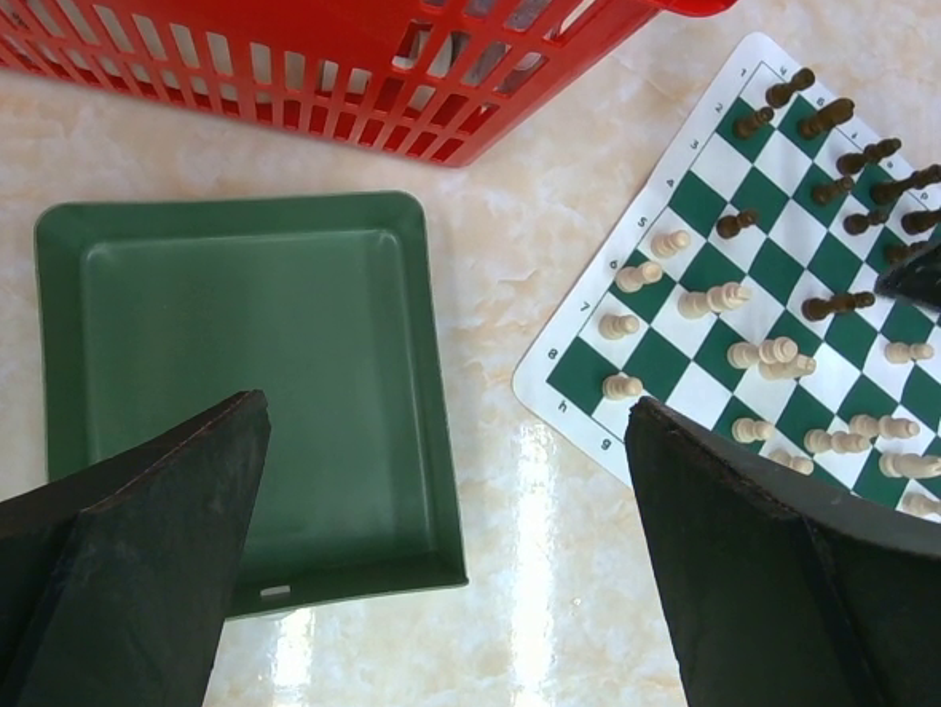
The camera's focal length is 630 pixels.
Assuming grippers parked at each side edge of the image and the closer one picks things up, will the right gripper pick up the green tray at (177, 307)?
no
Where would you grab the board at (798, 256), its right or left side, to pull it out toward the nearest side edge of the image?
right
